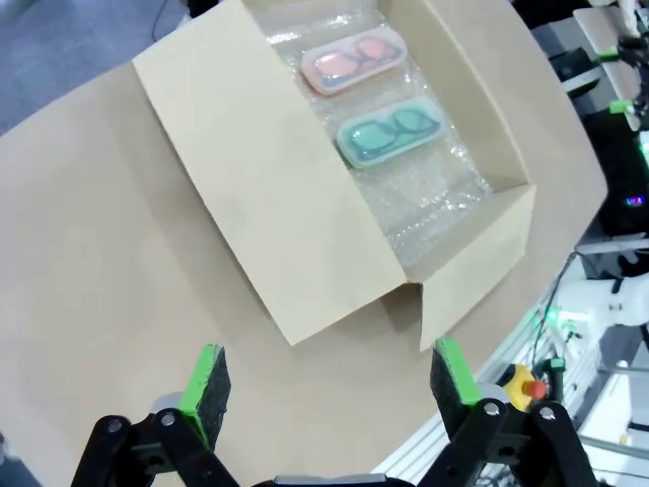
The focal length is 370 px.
> Depth to point (436, 203), please. Answer in mm. A rough figure will do.
479
> i need the depth for point (179, 354)
Answer in mm. A rough figure will do.
354
> Distance from point (601, 444) to point (179, 354) in mm? A rough figure will do.
1034
> Give me the direct distance from point (332, 124) to point (251, 392). Answer in mm. A rough figure will do.
330
> For this image, determine the depth of point (332, 124). Answer in mm. A rough figure will do.
440
> Which one's further back, point (138, 333) or point (601, 444)?
point (601, 444)
> depth from camera for point (153, 215)
Answer in mm. A rough figure will do.
357
